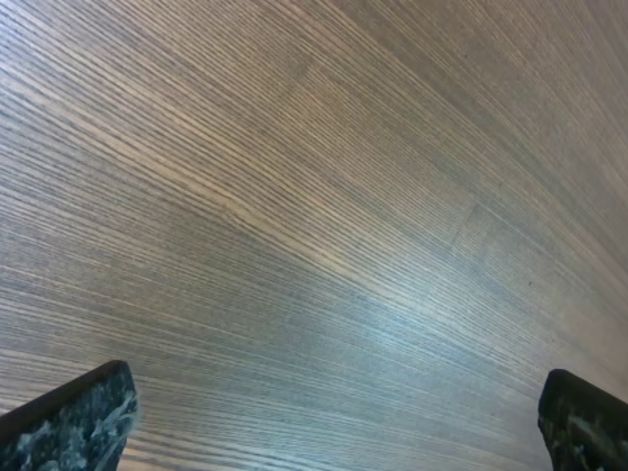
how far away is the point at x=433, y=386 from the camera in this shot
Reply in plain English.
In camera coordinates, the point at x=433, y=386 has a depth of 33.4cm.
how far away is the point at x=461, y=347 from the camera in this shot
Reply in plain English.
In camera coordinates, the point at x=461, y=347 has a depth of 33.9cm.
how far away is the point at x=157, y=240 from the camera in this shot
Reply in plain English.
In camera coordinates, the point at x=157, y=240 has a depth of 21.9cm.
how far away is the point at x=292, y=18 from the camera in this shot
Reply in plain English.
In camera coordinates, the point at x=292, y=18 has a depth of 22.5cm.
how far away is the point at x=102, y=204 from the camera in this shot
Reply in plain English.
In camera coordinates, the point at x=102, y=204 has a depth of 20.5cm.
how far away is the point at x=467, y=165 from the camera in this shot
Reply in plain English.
In camera coordinates, the point at x=467, y=165 has a depth of 30.1cm.
